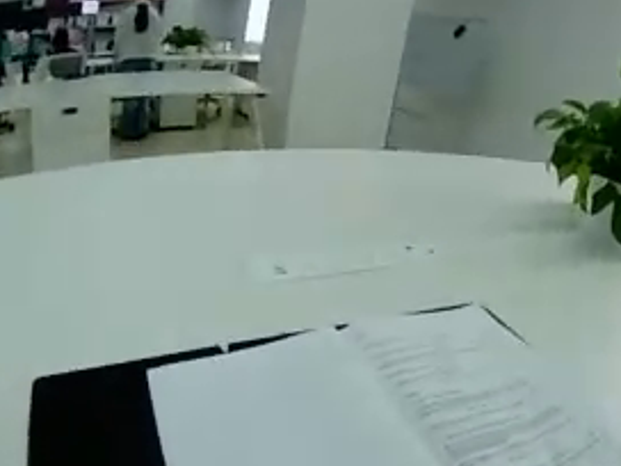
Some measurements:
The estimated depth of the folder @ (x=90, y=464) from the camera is 1 foot.
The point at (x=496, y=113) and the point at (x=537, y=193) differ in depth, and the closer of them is the point at (x=537, y=193).
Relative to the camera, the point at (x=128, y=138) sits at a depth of 15 feet.
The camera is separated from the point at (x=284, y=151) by 4 feet.
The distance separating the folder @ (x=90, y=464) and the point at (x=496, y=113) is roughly 10 feet.
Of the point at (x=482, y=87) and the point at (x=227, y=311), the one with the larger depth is the point at (x=482, y=87).
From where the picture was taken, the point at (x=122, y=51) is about 13 feet away.
